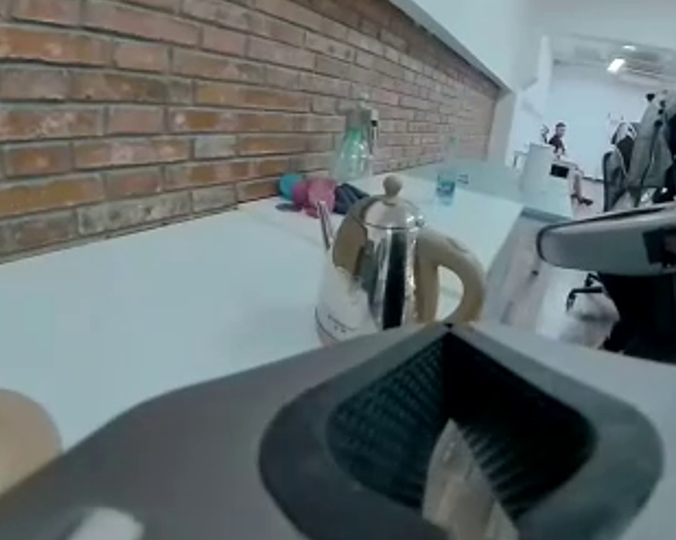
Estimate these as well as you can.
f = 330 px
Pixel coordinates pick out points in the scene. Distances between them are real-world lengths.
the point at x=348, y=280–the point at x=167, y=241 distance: 0.44 metres.
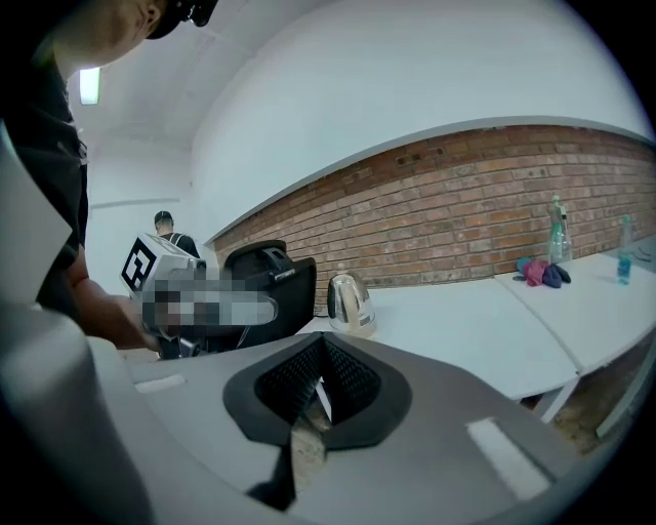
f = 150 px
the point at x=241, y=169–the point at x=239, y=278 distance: 1.07 metres.
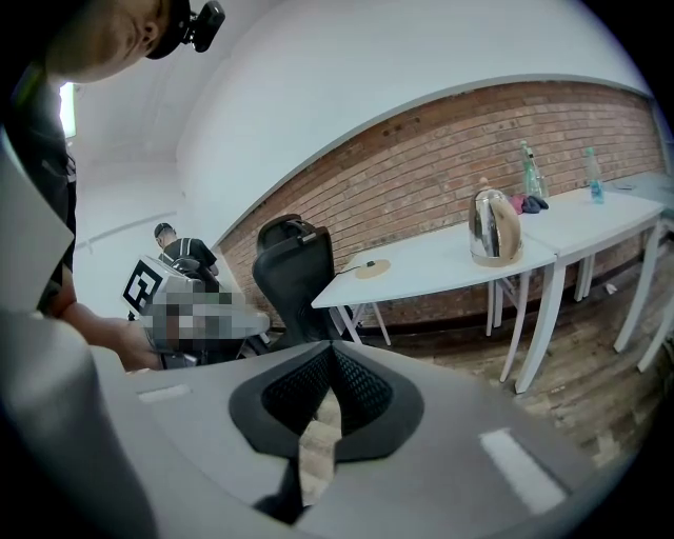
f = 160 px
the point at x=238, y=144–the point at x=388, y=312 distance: 1.87 metres.
